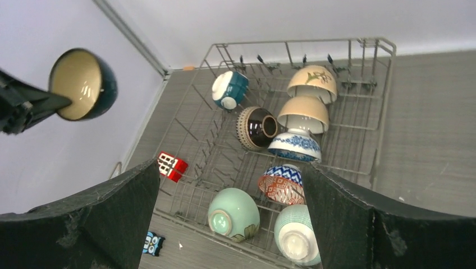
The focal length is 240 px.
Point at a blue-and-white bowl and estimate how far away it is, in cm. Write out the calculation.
Position in the image: (293, 145)
Endpoints: (272, 140), (319, 148)
Size in the image = sqrt((319 - 272)**2 + (148 - 140)**2) = 48 px
Physical size ~ 9.6 cm
Depth = focal length * physical size / size in the image = 240 * 9.6 / 48 = 48.0 cm
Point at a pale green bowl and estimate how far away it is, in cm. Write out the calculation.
Position in the image: (233, 213)
Endpoints: (210, 202), (259, 225)
Size in the image = sqrt((259 - 210)**2 + (225 - 202)**2) = 54 px
Physical size ~ 11.0 cm
Depth = focal length * physical size / size in the image = 240 * 11.0 / 54 = 48.9 cm
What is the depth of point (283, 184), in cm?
48.3
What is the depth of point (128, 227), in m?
0.11
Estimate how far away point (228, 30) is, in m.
0.76
